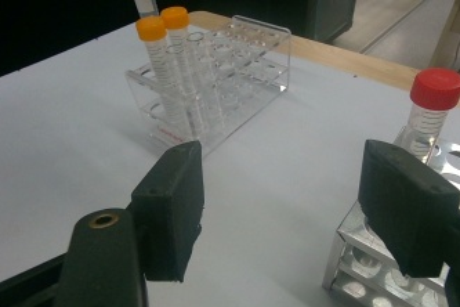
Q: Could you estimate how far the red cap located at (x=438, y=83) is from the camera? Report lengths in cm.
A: 13.5cm.
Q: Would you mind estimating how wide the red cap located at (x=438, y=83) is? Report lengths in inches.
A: 0.8in.
